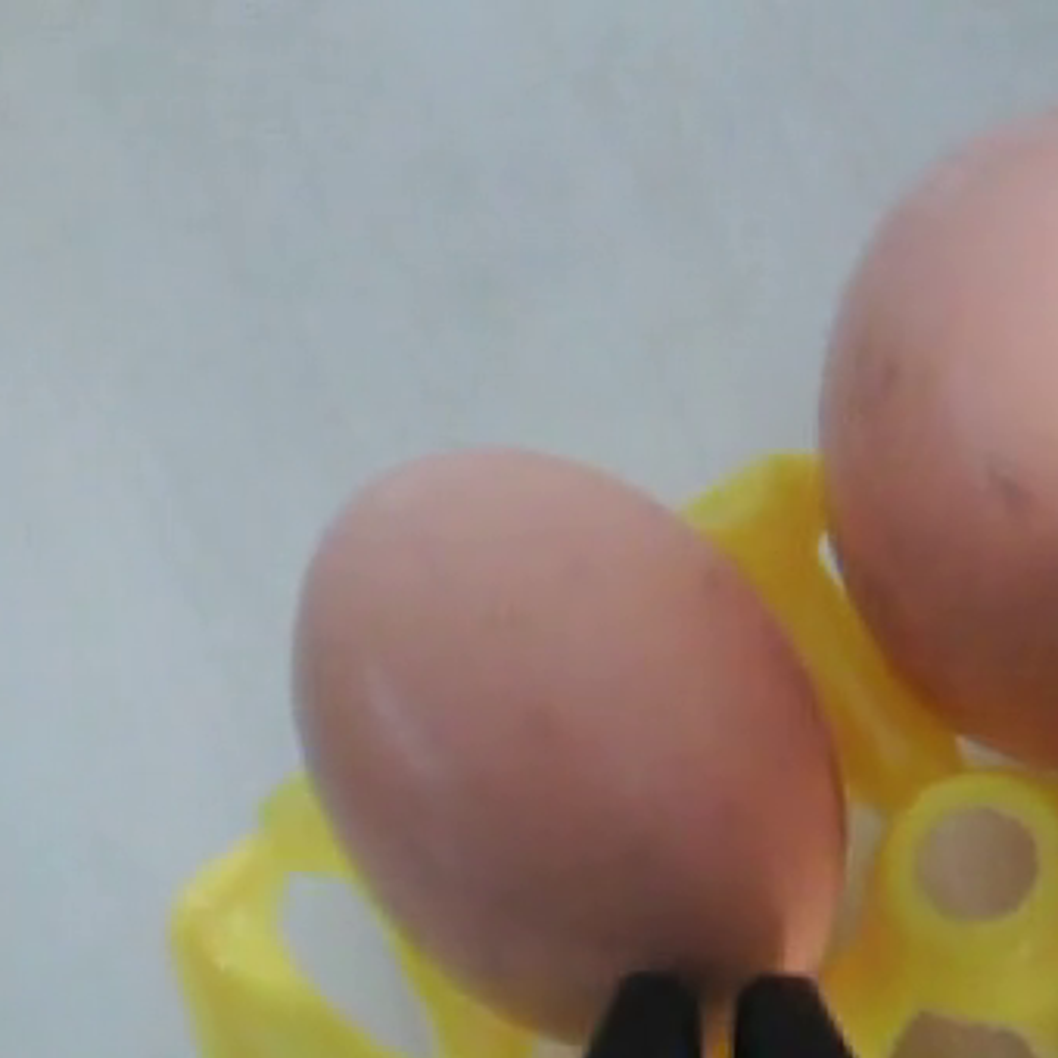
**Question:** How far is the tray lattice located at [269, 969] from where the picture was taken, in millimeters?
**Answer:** 158

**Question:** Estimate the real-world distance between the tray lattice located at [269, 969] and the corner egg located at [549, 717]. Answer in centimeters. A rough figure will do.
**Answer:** 6

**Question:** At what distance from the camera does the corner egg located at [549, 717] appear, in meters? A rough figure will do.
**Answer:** 0.11

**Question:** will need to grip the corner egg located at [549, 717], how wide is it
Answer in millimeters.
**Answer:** 39

